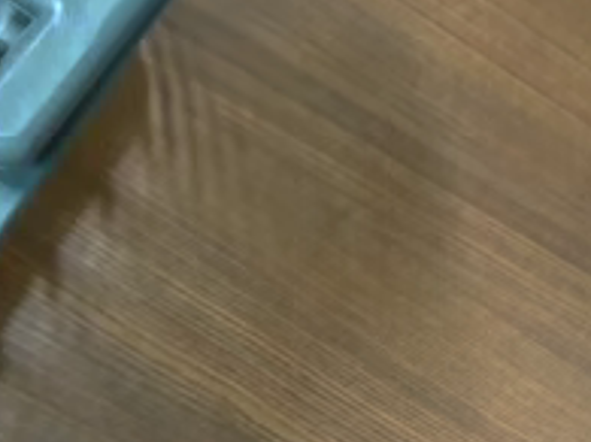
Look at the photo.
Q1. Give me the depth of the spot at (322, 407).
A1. 0.411 m

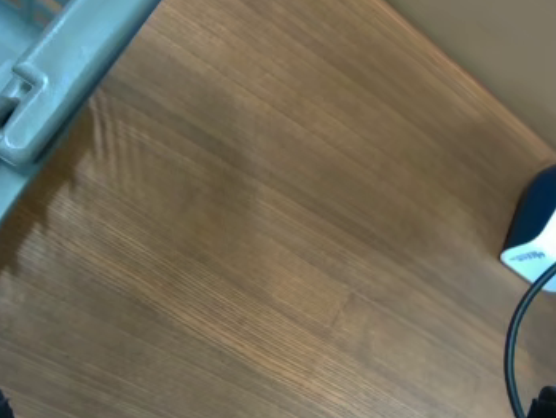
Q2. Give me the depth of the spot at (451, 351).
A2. 0.493 m

